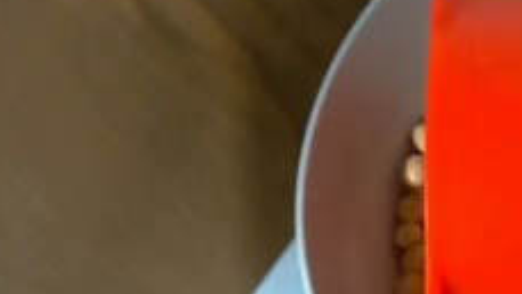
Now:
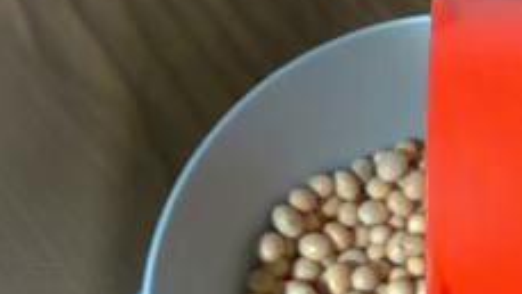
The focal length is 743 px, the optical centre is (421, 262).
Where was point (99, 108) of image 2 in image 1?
[215, 69]
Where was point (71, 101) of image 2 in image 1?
[188, 68]
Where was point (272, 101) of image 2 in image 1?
[394, 7]
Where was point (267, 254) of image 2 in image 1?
[414, 178]
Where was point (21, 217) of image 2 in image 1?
[162, 192]
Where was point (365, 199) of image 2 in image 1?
hidden
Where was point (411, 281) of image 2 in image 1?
out of view
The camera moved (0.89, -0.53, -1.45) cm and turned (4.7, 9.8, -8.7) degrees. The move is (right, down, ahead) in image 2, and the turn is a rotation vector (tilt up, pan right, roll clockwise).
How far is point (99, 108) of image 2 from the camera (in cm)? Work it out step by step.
Same point in image 1: (215, 69)
Lens distortion: small
Without the rotation = (215, 69) rotated by (-4.7, -9.8, 8.7) degrees = (105, 83)
Disparity in y = 83 - 108 = -25 px
Pixels from centre = 83 - 262 = -179 px
Depth = (focal length * move down - pixels from centre * move ahead) / disparity = (743 * (-0.53) - (-179) * (-1.45)) / (-25) = (-393.79 - 259.55) / (-25) = -653.34 / (-25) = 26.1 cm
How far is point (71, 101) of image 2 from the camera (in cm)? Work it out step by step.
Same point in image 1: (188, 68)
Lens distortion: small
Without the rotation = (188, 68) rotated by (-4.7, -9.8, 8.7) degrees = (76, 77)
Disparity in y = 77 - 101 = -24 px
Pixels from centre = 77 - 262 = -185 px
Depth = (focal length * move down - pixels from centre * move ahead) / disparity = (743 * (-0.53) - (-185) * (-1.45)) / (-24) = (-393.79 - 268.25) / (-24) = -662.04 / (-24) = 27.6 cm
